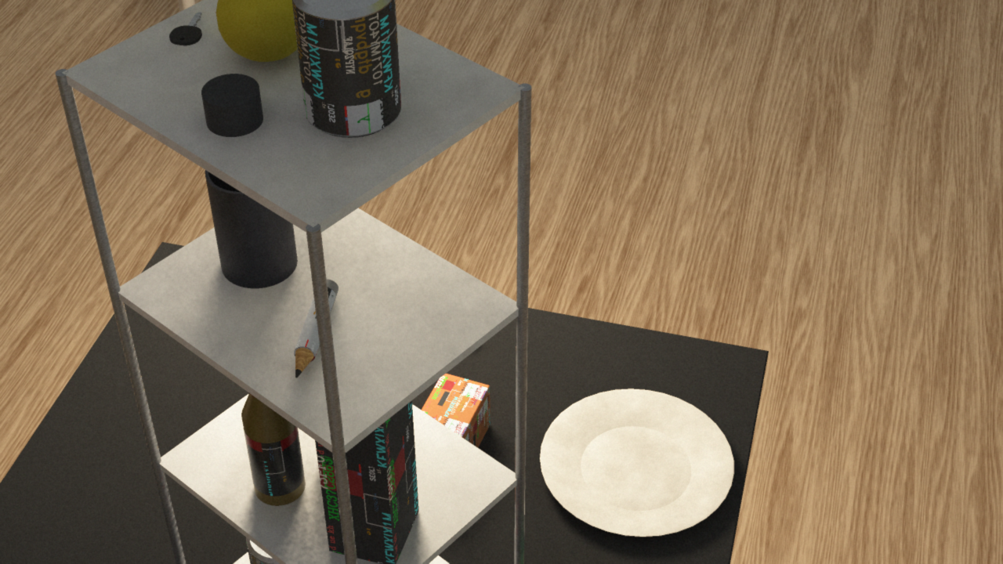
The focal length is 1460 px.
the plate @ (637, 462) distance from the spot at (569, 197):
1.61 m
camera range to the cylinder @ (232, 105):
1.08 m
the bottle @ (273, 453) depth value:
1.38 m
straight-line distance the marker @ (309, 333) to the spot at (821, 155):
2.42 m
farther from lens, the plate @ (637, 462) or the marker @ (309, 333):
the plate
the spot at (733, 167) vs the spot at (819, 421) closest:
the spot at (819, 421)
